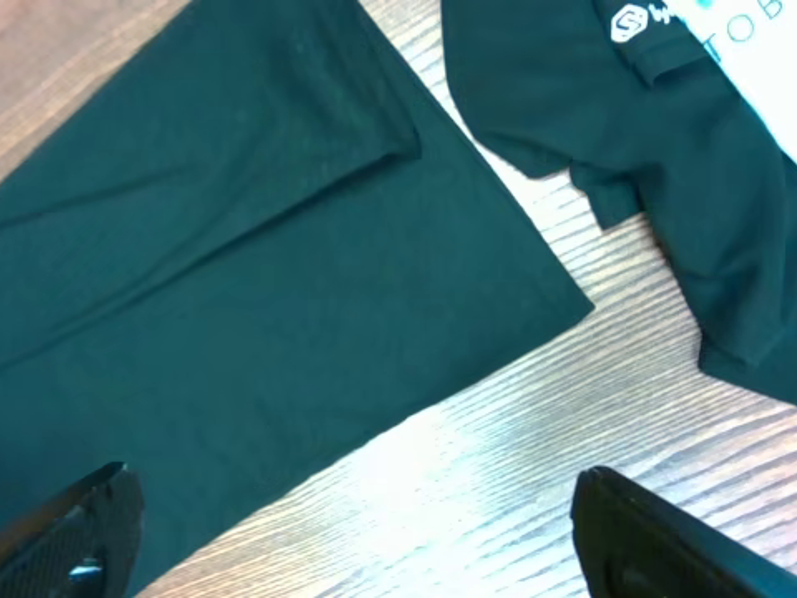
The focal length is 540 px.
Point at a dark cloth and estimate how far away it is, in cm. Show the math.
Pixel: (254, 264)
Endpoints: (33, 154), (250, 512)
Span in the image = √((250 - 33)² + (512 - 154)²) = 419 px
Real span ≈ 30.5 cm
Distance = focal length · real span / span in the image = 540 · 30.5 / 419 = 39.3 cm
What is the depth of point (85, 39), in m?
0.391
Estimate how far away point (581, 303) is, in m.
0.310
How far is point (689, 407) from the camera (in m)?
0.297
